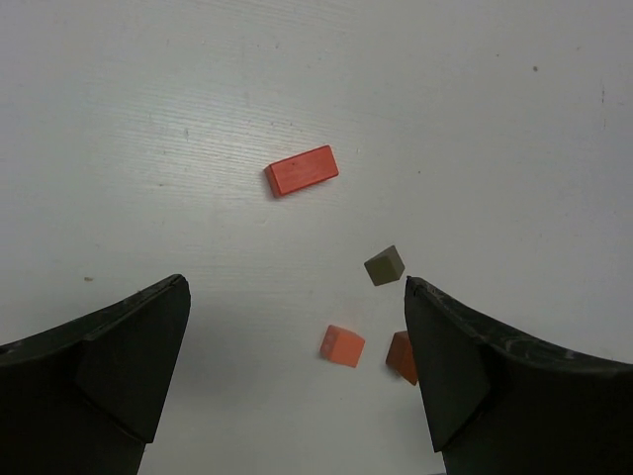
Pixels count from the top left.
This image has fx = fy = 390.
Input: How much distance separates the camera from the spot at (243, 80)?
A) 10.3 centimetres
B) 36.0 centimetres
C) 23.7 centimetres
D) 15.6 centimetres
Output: B)
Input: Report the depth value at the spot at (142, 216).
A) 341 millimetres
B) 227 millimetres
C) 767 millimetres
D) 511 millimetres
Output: A)
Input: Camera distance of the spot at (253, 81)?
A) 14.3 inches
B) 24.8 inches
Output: A)
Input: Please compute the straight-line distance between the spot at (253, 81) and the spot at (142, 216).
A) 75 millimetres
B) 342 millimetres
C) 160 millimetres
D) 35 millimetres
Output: C)
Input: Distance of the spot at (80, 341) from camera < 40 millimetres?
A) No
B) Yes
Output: A)
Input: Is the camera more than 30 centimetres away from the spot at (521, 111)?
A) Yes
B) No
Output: A)
